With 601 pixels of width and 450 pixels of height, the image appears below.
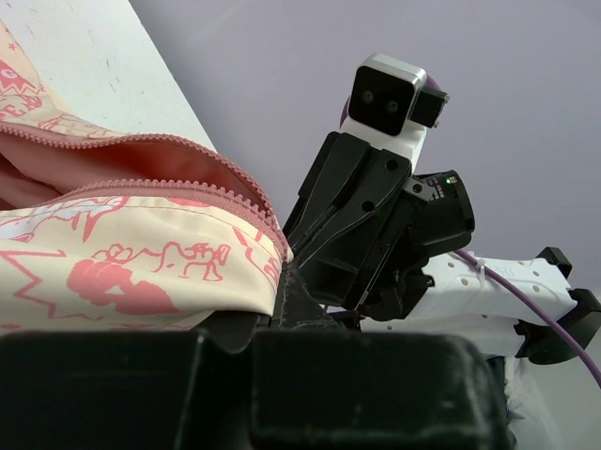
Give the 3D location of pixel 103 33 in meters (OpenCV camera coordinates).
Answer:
(-0.280, -0.289, 0.538)

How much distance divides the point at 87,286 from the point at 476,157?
0.70 m

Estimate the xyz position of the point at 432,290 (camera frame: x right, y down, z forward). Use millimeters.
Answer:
(138, 61, 365)

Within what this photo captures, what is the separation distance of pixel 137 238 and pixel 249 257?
3.4 centimetres

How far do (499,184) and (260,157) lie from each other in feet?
1.48

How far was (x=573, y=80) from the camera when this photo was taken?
1.932 feet

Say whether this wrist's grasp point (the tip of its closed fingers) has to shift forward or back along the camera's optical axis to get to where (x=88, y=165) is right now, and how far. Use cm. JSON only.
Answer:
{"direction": "forward", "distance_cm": 4.7}

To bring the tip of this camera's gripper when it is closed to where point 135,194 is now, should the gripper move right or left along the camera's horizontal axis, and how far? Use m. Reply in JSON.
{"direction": "left", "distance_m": 0.048}

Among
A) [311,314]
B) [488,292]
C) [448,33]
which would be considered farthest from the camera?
[448,33]

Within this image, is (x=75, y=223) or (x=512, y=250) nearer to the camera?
(x=75, y=223)

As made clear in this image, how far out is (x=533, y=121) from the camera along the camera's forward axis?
62.2 cm

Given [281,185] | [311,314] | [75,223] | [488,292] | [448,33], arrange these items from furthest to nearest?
[281,185] > [448,33] > [488,292] > [75,223] > [311,314]

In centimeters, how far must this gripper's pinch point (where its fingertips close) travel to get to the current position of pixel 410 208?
13.2

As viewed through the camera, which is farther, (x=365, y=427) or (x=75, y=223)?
(x=75, y=223)

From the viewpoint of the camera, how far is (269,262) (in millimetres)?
116

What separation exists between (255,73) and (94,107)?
1.095 feet

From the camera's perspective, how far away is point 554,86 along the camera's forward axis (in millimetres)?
599

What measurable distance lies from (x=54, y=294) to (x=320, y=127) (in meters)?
0.65

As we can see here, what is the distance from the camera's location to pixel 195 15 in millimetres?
686

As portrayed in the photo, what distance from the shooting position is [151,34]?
2.335 feet

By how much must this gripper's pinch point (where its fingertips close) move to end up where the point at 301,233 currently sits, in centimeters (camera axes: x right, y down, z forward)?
(1.0, -1.4, 5.5)

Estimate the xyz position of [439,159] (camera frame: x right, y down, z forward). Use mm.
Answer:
(266, -126, 673)

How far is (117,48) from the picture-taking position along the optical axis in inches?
21.81

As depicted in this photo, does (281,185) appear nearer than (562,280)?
No

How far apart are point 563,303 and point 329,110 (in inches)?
18.93

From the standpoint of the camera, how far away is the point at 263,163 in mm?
748

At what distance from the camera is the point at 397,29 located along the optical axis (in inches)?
24.67
